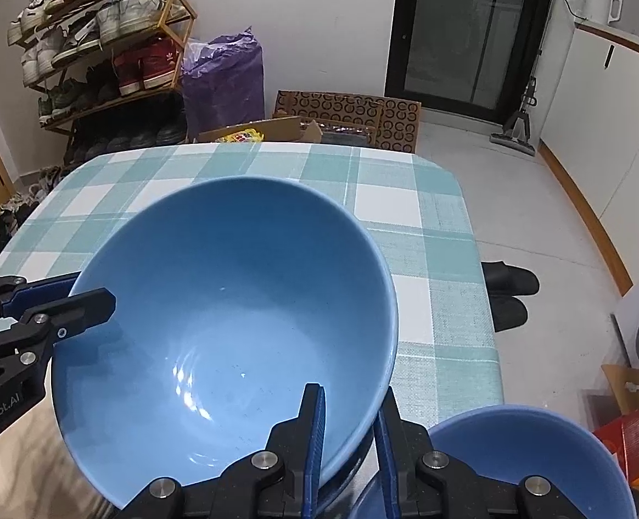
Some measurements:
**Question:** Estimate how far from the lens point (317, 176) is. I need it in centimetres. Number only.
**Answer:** 43.6

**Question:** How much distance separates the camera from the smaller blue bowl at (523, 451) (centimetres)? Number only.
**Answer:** 13.9

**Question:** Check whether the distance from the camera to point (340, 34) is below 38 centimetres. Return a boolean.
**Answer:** False

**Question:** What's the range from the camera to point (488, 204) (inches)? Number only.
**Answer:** 46.8

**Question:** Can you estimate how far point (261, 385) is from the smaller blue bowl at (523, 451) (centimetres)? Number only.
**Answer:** 16.1

